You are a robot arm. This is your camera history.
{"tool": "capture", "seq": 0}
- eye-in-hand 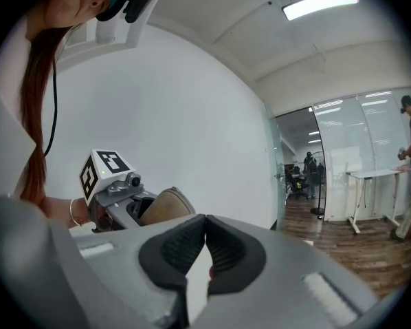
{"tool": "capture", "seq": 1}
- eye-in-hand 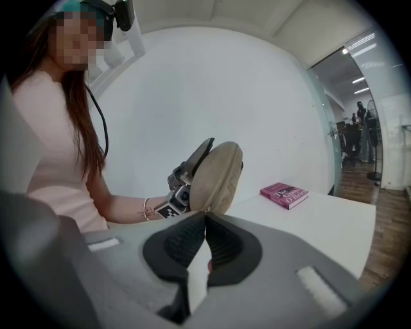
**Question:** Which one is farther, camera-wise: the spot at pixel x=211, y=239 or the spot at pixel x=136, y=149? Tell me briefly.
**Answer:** Looks like the spot at pixel x=136, y=149.

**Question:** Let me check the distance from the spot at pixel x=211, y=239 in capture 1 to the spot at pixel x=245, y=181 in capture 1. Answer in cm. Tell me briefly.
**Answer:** Roughly 53.3 centimetres in a straight line.

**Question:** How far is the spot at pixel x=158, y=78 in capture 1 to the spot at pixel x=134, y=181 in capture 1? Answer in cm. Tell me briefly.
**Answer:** About 64.7 centimetres, straight-line.

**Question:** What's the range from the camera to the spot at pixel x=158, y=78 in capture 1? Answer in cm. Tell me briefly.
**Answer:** About 46.1 centimetres.

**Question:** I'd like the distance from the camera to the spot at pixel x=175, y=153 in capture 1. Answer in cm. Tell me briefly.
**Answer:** Looks like 49.2 centimetres.

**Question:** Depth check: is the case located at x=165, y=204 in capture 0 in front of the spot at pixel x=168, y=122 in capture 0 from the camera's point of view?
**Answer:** Yep.

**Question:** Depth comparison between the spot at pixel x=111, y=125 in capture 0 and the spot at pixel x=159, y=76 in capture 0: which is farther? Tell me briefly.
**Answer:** The spot at pixel x=159, y=76 in capture 0, by depth.

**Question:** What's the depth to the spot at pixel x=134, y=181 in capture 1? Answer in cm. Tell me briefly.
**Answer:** Looks like 45.1 centimetres.

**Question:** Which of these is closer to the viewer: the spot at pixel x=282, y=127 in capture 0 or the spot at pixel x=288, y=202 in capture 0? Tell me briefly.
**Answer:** It looks like the spot at pixel x=282, y=127 in capture 0 is nearer.

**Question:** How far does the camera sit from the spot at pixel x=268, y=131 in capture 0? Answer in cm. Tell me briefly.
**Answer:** About 180.6 centimetres from the camera.

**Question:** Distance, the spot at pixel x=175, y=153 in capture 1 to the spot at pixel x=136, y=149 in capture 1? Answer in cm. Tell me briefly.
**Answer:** About 22.2 centimetres apart.

